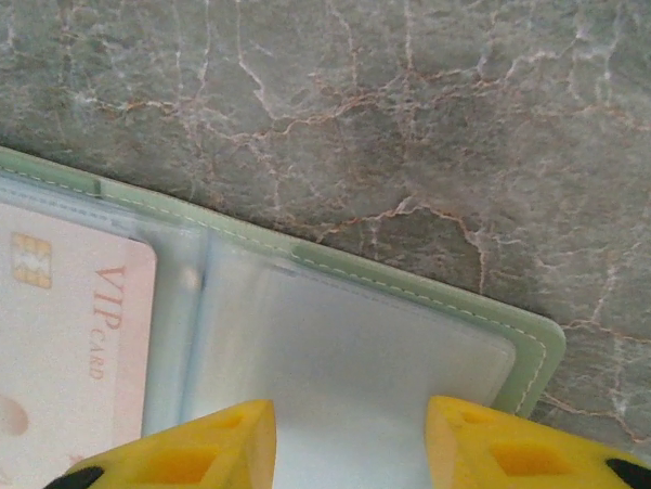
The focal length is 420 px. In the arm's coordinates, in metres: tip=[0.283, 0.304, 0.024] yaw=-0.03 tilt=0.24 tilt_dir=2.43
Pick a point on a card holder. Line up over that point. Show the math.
Card holder: pixel (347, 338)
Going straight down, the gripper lands at: (353, 403)
Offset right in the image ≈ -0.002 m
Offset up in the image ≈ 0.017 m
Image right, in the arm's axes = (cos(yaw), sin(yaw)) = (cos(-0.03), sin(-0.03)) = (1.000, -0.030)
Image up, in the arm's axes = (-sin(yaw), cos(yaw)) = (0.030, 1.000)
Move = offset right × image right + offset up × image up = -0.002 × (1.000, -0.030) + 0.017 × (0.030, 1.000) = (-0.001, 0.017) m
Target = tip + move = (0.283, 0.304) + (-0.001, 0.017) = (0.282, 0.321) m
Length of the move = √((-0.001)² + 0.017²) = 0.017 m
Already lined up (within 0.02 m)? 0.017 < 0.02, so yes
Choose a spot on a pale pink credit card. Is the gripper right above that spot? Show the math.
Pale pink credit card: pixel (75, 284)
Going straight down, the gripper lands at: (353, 403)
Offset right in the image ≈ -0.067 m
Offset up in the image ≈ 0.025 m
Image right, in the arm's axes = (cos(yaw), sin(yaw)) = (cos(-0.03), sin(-0.03)) = (1.000, -0.030)
Image up, in the arm's axes = (-sin(yaw), cos(yaw)) = (0.030, 1.000)
Move = offset right × image right + offset up × image up = -0.067 × (1.000, -0.030) + 0.025 × (0.030, 1.000) = (-0.066, 0.027) m
Target = tip + move = (0.283, 0.304) + (-0.066, 0.027) = (0.217, 0.331) m
Length of the move = √((-0.066)² + 0.027²) = 0.071 m
Lined up (within 0.02 m)? 0.071 ≥ 0.02, so no
